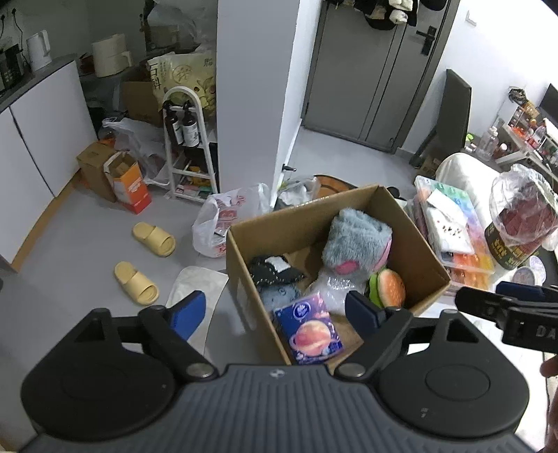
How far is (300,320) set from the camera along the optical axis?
0.822 ft

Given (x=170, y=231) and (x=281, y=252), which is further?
(x=170, y=231)

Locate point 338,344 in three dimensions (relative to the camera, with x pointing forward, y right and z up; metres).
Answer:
(0.247, 0.064, -0.116)

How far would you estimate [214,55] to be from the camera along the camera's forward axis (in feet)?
2.404

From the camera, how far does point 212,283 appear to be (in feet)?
3.340

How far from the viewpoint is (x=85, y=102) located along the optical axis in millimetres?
1076

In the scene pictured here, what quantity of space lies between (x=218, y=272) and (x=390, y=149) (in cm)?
153.1

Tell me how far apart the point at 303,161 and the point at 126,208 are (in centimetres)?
108.0

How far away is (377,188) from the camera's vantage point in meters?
0.309

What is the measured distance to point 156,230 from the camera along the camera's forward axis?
1.084 m

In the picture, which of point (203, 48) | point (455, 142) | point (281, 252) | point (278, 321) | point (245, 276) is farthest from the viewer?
point (455, 142)

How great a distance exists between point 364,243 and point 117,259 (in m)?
1.144

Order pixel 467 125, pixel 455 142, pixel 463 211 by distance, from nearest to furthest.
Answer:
pixel 463 211 → pixel 467 125 → pixel 455 142

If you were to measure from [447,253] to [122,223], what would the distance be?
1335 millimetres

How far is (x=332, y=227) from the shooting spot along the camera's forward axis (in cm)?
29.4

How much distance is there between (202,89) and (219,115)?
12.0 centimetres

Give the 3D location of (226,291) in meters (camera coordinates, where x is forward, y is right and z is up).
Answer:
(0.308, -0.061, -0.072)

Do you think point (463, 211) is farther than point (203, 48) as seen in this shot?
No

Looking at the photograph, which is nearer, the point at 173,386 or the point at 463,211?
the point at 173,386

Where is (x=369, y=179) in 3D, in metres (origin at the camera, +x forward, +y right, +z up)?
(1.569, 0.598, 0.345)

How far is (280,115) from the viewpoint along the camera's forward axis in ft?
2.745

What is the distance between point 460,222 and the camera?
0.339 m

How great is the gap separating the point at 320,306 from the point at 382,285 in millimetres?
84
